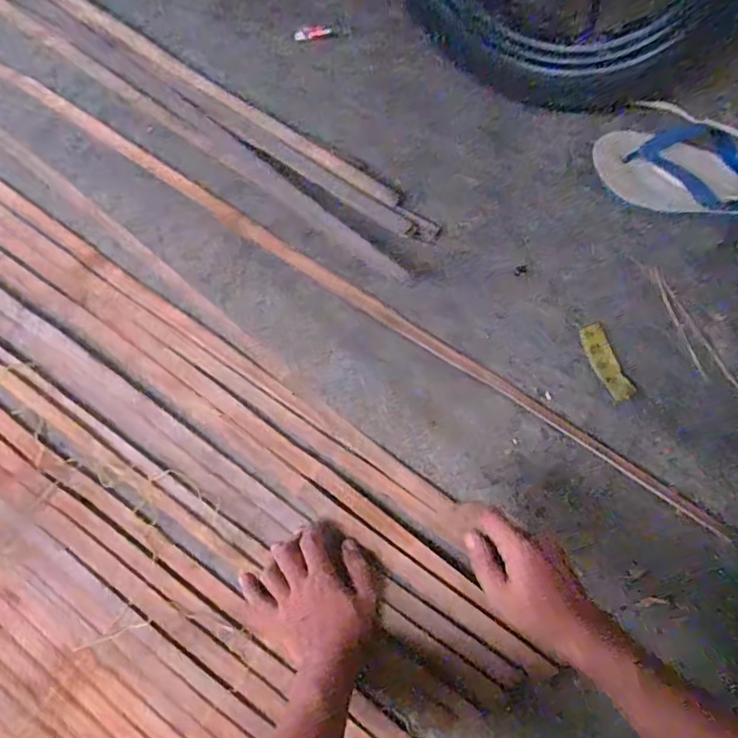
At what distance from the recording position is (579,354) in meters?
0.63

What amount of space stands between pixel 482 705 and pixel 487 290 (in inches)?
18.79

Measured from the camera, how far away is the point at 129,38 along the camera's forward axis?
2.934ft

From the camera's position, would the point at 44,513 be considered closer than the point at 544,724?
No

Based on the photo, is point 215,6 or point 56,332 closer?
point 56,332

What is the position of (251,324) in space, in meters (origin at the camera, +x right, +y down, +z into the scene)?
(-0.137, -0.047, 0.695)

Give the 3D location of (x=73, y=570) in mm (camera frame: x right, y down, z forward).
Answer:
(-317, 226, 616)

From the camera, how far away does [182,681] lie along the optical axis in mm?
561

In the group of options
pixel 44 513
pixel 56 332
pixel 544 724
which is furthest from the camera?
pixel 56 332

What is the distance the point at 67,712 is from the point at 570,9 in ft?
3.19

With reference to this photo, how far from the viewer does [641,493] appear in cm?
55.2

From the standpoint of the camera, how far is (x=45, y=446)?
0.68 meters

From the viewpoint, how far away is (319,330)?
2.220ft

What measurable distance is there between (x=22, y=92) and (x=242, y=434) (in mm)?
600

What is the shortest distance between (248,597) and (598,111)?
0.72 metres

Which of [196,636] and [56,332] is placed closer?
[196,636]

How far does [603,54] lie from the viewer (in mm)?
669

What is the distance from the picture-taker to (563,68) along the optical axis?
711 mm

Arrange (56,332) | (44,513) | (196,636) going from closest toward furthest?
(196,636) → (44,513) → (56,332)

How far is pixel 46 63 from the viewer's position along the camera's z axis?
0.90 metres

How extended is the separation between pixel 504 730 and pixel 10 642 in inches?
20.81

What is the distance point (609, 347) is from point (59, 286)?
0.69 meters

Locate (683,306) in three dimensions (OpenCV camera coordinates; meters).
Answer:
(0.388, -0.075, 0.626)
